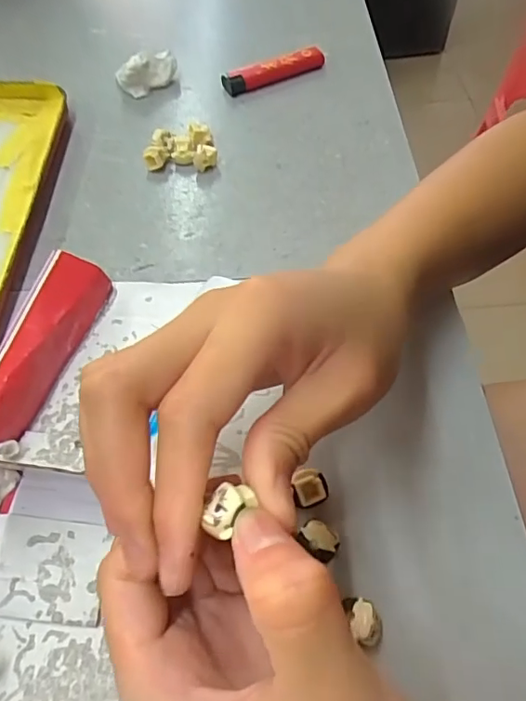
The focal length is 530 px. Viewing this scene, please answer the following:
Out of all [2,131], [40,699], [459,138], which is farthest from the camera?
[459,138]

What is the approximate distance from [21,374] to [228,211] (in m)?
0.157

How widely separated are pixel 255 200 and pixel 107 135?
128 mm

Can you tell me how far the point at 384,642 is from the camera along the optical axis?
0.648 feet

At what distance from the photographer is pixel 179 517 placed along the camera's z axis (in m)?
0.135

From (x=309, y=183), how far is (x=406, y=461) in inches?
7.38

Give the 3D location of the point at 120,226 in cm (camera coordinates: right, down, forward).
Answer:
(-8.6, -7.5, 32.1)

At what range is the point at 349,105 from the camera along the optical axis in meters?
0.378

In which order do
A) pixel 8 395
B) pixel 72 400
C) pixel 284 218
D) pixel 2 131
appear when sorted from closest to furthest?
pixel 8 395 < pixel 72 400 < pixel 284 218 < pixel 2 131

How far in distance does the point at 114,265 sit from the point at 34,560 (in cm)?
16.2

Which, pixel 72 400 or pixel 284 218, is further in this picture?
pixel 284 218

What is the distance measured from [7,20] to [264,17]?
25.1 centimetres

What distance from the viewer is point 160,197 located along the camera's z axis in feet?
1.096

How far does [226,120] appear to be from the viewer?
378 millimetres

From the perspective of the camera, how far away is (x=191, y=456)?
0.454ft

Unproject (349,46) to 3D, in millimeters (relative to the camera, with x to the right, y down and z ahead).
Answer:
(69, -240, 419)

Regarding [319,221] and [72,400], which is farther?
[319,221]

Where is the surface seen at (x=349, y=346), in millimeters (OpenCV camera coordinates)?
(28, -1, 169)

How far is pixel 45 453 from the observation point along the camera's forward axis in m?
0.237

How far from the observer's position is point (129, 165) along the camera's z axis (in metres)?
0.353

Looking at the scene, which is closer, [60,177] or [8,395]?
[8,395]

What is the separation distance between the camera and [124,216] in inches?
12.86

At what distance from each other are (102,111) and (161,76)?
1.98 inches
